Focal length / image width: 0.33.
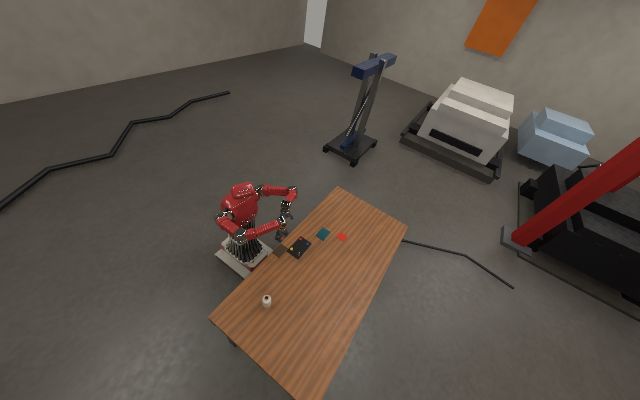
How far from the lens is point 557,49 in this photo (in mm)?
6068

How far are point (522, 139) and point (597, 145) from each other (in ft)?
9.40

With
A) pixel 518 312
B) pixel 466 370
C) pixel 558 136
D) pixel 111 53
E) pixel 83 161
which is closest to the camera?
pixel 466 370

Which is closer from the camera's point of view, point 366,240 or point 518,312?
point 366,240

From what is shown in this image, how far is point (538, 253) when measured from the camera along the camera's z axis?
378.7cm

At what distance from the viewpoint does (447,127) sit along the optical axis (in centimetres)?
493.2

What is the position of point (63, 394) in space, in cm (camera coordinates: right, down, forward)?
(-210.2, 159.4, 189.9)

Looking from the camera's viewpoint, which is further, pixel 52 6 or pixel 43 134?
pixel 52 6

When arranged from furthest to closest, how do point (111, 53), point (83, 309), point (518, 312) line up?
1. point (111, 53)
2. point (518, 312)
3. point (83, 309)

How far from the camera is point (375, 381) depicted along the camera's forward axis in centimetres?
230.3

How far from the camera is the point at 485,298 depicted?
123.15 inches

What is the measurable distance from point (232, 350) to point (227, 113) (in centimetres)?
467.6

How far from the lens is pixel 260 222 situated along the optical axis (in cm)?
336.5

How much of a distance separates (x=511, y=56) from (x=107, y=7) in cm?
992.4

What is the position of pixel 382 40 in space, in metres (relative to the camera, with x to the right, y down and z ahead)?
(2.193, -5.596, 8.130)

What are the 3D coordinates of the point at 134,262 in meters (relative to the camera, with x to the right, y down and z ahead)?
(-2.159, 0.727, 2.696)

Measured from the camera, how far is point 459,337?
2.73 metres

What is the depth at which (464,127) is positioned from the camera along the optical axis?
4.76 metres

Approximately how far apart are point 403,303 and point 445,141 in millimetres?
3765

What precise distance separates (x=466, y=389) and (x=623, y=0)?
8732 mm

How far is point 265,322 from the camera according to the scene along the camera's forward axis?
173.5 centimetres

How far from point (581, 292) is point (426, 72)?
7285 mm
